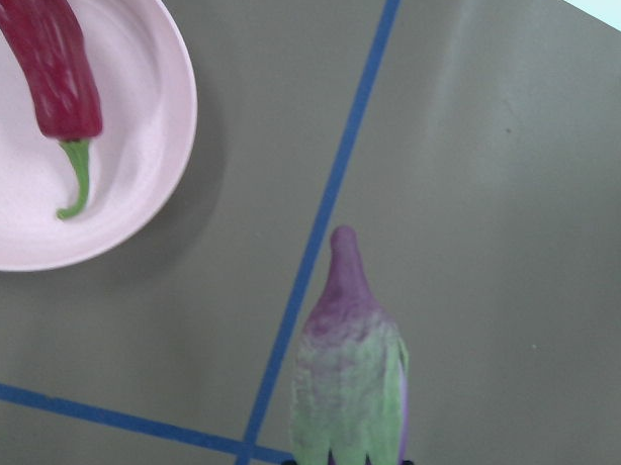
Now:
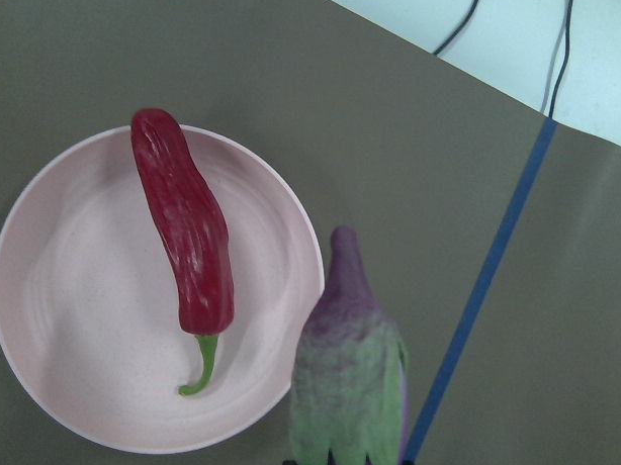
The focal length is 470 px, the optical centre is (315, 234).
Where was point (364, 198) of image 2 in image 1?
[234, 6]
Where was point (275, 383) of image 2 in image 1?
[159, 194]
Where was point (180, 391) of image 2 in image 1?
[58, 215]
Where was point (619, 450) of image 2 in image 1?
[502, 240]
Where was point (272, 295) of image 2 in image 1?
[147, 111]
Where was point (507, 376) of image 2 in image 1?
[393, 179]
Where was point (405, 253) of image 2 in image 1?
[282, 62]
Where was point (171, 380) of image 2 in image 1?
[48, 206]
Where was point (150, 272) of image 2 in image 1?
[6, 93]
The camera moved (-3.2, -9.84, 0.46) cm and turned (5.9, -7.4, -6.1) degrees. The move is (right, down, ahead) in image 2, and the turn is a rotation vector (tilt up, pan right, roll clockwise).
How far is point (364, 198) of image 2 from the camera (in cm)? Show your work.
In image 1: (234, 6)
Lens distortion: small
With the camera's turn undone = (234, 6) rotated by (-5.9, 7.4, 6.1) degrees = (318, 61)
Shift in y = 61 - 198 = -137 px
Pixels from centre = 61 - 234 = -173 px
Depth = (focal length * move down - pixels from centre * move ahead) / shift = (470 * (-9.84) - (-173) * 0.46) / (-137) = (-4624.8 - (-79.58)) / (-137) = -4545.22 / (-137) = 33.2 cm
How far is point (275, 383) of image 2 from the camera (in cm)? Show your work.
In image 1: (159, 194)
Lens distortion: small
With the camera's turn undone = (159, 194) rotated by (-5.9, 7.4, 6.1) degrees = (227, 230)
Shift in y = 230 - 383 = -153 px
Pixels from centre = 230 - 234 = -4 px
Depth = (focal length * move down - pixels from centre * move ahead) / shift = (470 * (-9.84) - (-4) * 0.46) / (-153) = (-4624.8 - (-1.84)) / (-153) = -4622.96 / (-153) = 30.2 cm
